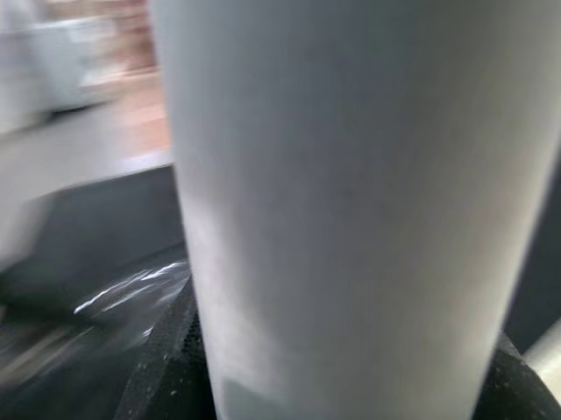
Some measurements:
In terms of distance to the camera, between the spot at (250, 16) and the spot at (203, 381) the larger belongs to the spot at (203, 381).
In the real scene, the spot at (365, 143) and the spot at (514, 75) are separated by 0.7 inches, point to point.
From the camera's viewpoint, the farther of the spot at (365, 143) and the spot at (166, 327) is the spot at (166, 327).
Along the camera's viewing axis, the spot at (514, 75) is 1.5 inches out.
The scene depth at the spot at (311, 372) is 2.2 inches.
Measured from the camera, the spot at (240, 284) is 2.1 inches away.
